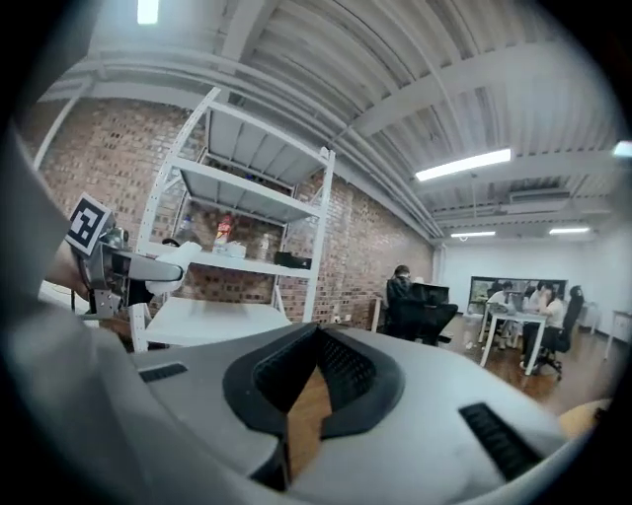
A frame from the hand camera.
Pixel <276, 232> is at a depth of 1.52 metres.
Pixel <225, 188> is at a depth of 0.82 metres.
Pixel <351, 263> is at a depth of 2.16 metres.
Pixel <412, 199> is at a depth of 2.74 metres.
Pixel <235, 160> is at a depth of 1.15 metres.
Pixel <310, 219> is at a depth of 1.76 metres.
